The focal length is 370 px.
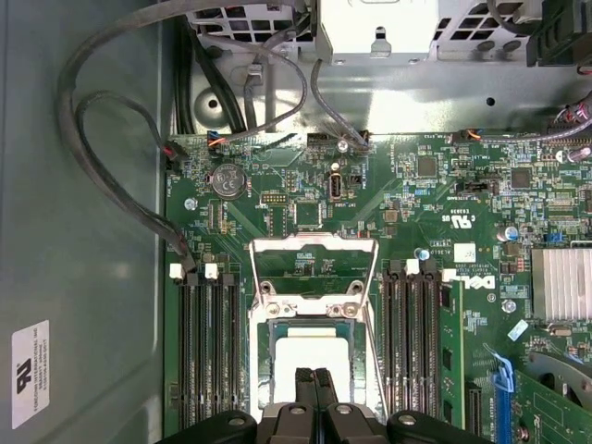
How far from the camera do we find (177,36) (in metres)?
0.244

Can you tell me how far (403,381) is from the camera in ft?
0.712

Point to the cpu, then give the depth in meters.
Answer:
[312, 352], 0.213 meters

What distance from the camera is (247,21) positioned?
8.43 inches

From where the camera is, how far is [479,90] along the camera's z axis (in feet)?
0.789

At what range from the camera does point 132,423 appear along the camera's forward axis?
0.621ft

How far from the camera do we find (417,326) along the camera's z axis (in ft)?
0.712

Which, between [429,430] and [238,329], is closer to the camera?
[429,430]

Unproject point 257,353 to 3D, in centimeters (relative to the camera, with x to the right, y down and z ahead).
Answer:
(-2.3, 7.7, 22.0)

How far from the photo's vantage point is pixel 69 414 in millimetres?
137

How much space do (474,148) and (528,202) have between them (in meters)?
0.046

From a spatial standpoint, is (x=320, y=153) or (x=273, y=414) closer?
(x=273, y=414)

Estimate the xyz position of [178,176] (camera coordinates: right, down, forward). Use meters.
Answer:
(-0.074, -0.031, 0.228)

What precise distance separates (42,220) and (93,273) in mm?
38

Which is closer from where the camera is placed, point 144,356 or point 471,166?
point 144,356

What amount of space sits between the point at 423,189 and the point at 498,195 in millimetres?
46

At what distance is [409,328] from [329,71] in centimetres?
17.2

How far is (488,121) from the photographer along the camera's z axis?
239 mm
